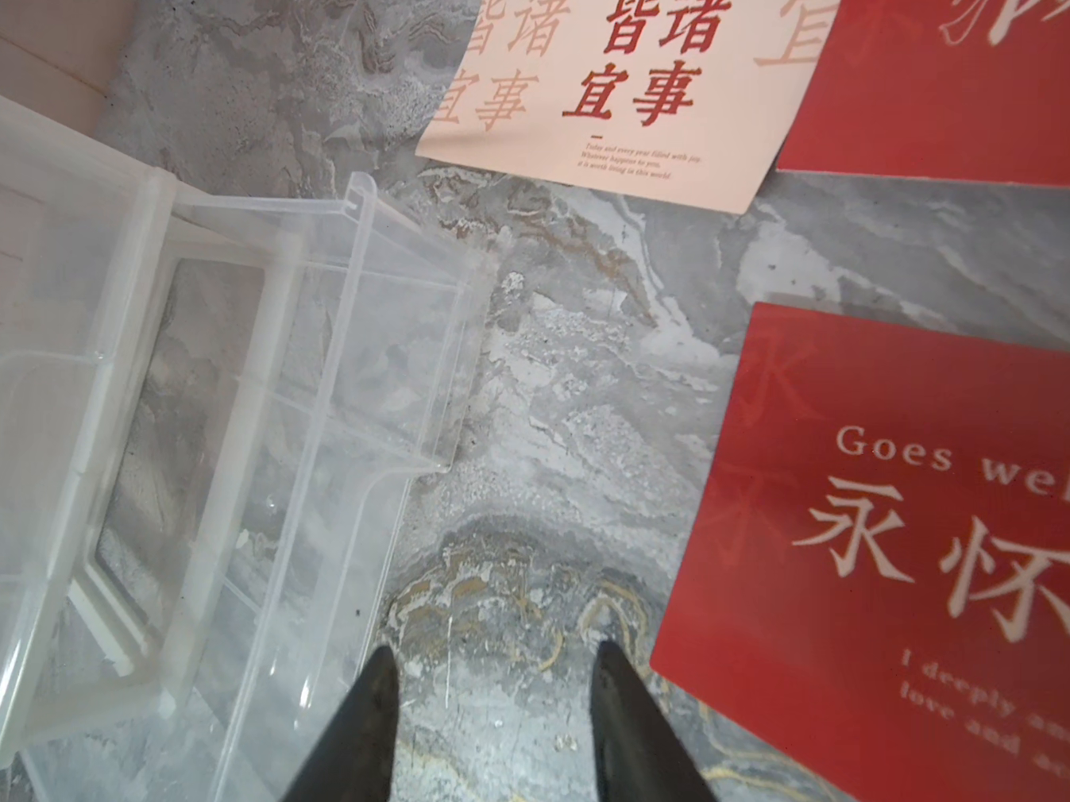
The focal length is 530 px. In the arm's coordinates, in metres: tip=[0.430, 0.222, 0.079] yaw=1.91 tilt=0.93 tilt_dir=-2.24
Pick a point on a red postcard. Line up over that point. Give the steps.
Red postcard: at (1048, 43)
Spot straight below the gripper: (641, 629)
Offset right in the image: about 0.103 m
Offset up in the image: about 0.118 m
Image right, in the arm's axes = (cos(yaw), sin(yaw)) = (cos(1.91), sin(1.91)) = (-0.333, 0.943)
Image up, in the arm's axes = (-sin(yaw), cos(yaw)) = (-0.943, -0.333)
Move = offset right * image right + offset up * image up = 0.103 * (-0.333, 0.943) + 0.118 * (-0.943, -0.333) = (-0.146, 0.058) m
Goal = tip + move = (0.430, 0.222) + (-0.146, 0.058) = (0.284, 0.280) m
Length of the move = sqrt((-0.146)^2 + 0.058^2) = 0.157 m
Lined up before moving (within 0.02 m)? 0.157 >= 0.02, so no
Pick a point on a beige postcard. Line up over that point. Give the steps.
Beige postcard: at (634, 50)
Spot straight below the gripper: (641, 629)
Offset right in the image: about 0.013 m
Offset up in the image: about 0.169 m
Image right, in the arm's axes = (cos(yaw), sin(yaw)) = (cos(1.91), sin(1.91)) = (-0.333, 0.943)
Image up, in the arm's axes = (-sin(yaw), cos(yaw)) = (-0.943, -0.333)
Move = offset right * image right + offset up * image up = 0.013 * (-0.333, 0.943) + 0.169 * (-0.943, -0.333) = (-0.164, -0.044) m
Goal = tip + move = (0.430, 0.222) + (-0.164, -0.044) = (0.266, 0.178) m
Length of the move = sqrt((-0.164)^2 + (-0.044)^2) = 0.170 m
Lined up before moving (within 0.02 m)? 0.170 >= 0.02, so no
